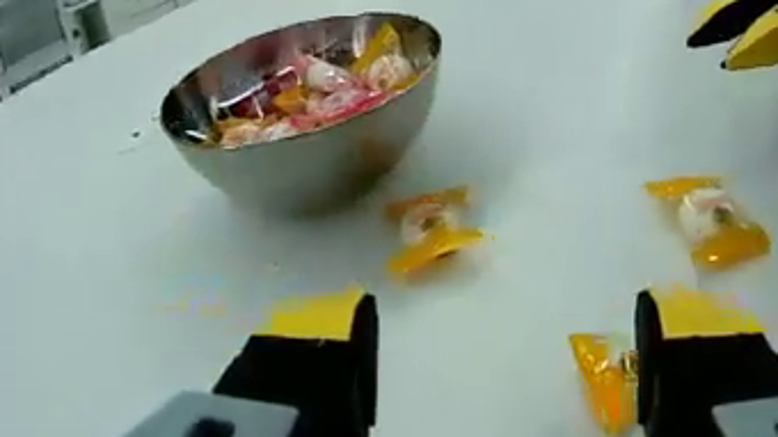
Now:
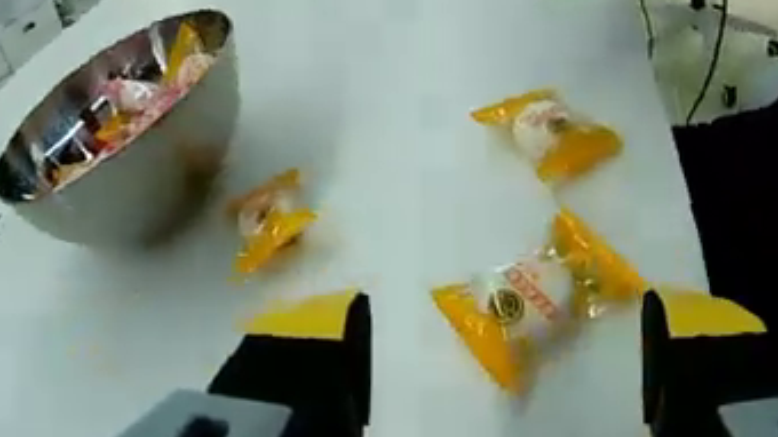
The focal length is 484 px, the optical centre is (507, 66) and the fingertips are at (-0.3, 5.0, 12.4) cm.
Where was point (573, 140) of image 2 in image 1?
[731, 233]
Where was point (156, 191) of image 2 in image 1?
[325, 173]
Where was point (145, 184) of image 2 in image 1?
[317, 164]
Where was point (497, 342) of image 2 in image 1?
[619, 394]
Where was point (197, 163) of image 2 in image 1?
[377, 160]
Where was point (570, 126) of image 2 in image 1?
[732, 219]
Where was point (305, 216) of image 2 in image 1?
[470, 236]
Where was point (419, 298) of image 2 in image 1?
[559, 340]
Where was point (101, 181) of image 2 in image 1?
[277, 150]
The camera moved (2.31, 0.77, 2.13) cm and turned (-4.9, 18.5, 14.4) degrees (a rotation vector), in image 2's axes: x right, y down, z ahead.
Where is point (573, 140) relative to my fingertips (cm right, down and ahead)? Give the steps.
Match in image 1: (731, 233)
Lens distortion: too large to triangulate
Estimated depth ≈ 23.8 cm
Right of the camera = (x − centre x) × depth / focal length = (573 − 507) × 23.8 / 484 = 3.2 cm
Down from the camera = (y − centre y) × depth / focal length = (140 − 66) × 23.8 / 484 = 3.6 cm
Offset = (right, down, depth) − fingertips = (3.2, 3.6, 23.8) − (-0.3, 5.0, 12.4) = (3.5, -1.4, 11.4) cm
Between the fingers? no
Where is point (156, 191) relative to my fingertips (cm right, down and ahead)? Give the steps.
Match in image 1: (325, 173)
Lens distortion: too large to triangulate
Estimated depth ≈ 19.0 cm
Right of the camera ≈ -17.6 cm
Down from the camera ≈ 6.3 cm
Offset = (right, down, depth) − fingertips = (-17.6, 6.3, 19.0) − (-0.3, 5.0, 12.4) = (-17.3, 1.3, 6.6) cm
Between the fingers? no
